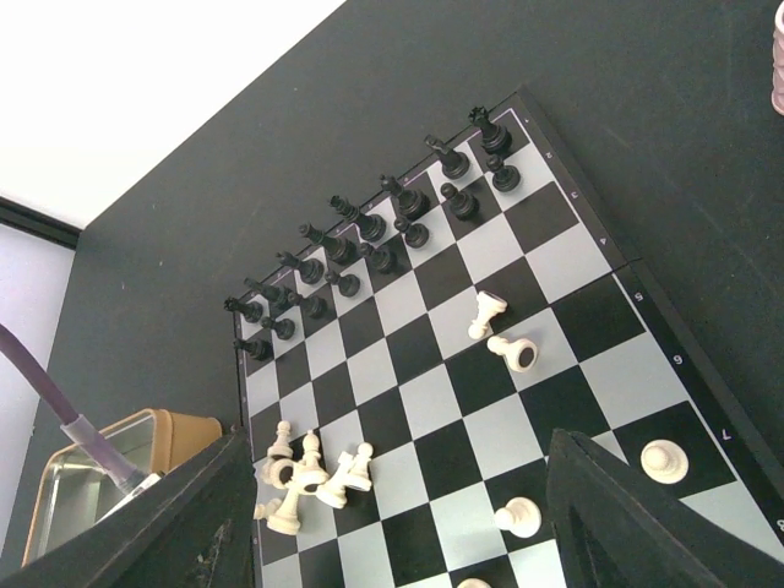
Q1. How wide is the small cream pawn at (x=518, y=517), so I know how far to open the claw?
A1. 17 mm.

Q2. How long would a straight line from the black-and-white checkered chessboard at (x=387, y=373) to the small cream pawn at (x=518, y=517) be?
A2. 108 mm.

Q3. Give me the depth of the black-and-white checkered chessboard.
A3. 279 mm.

